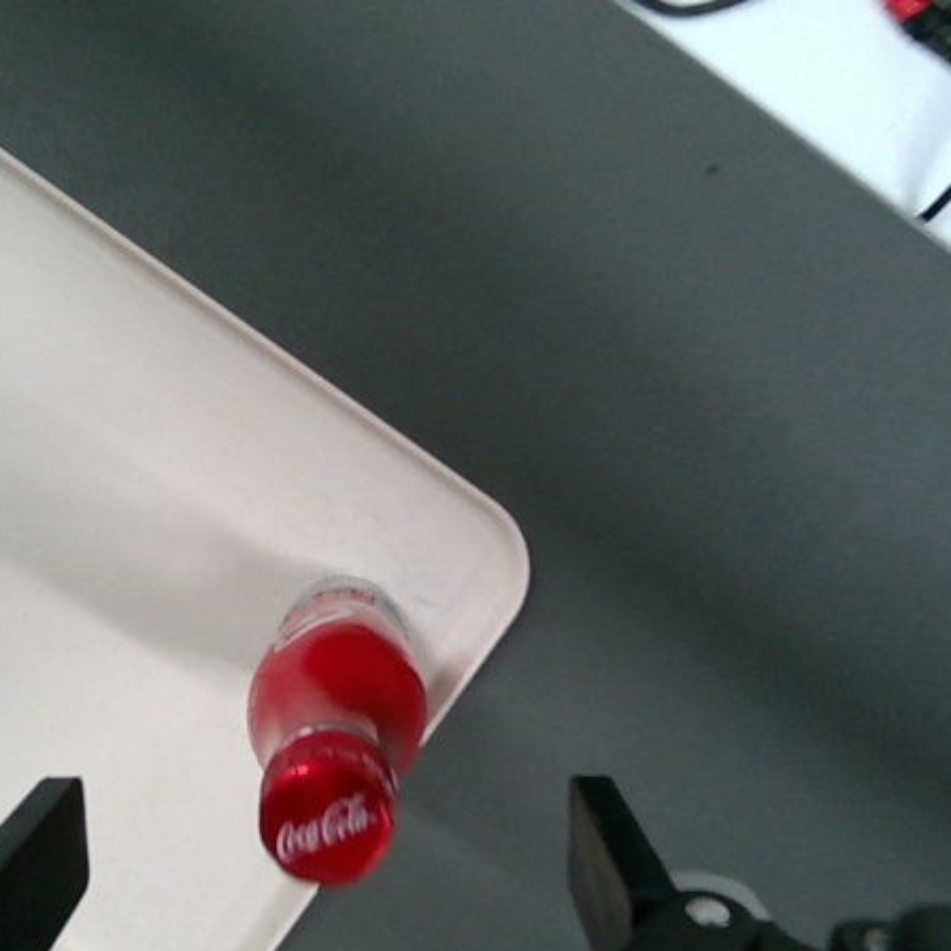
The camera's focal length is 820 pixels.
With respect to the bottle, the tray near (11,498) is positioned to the left in the frame.
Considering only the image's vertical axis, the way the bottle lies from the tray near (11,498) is down.
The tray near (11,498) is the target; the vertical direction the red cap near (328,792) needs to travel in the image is up.
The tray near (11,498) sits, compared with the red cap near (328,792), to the left in the photo.
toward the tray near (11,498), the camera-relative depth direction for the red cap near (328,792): farther
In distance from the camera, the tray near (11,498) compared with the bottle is farther.
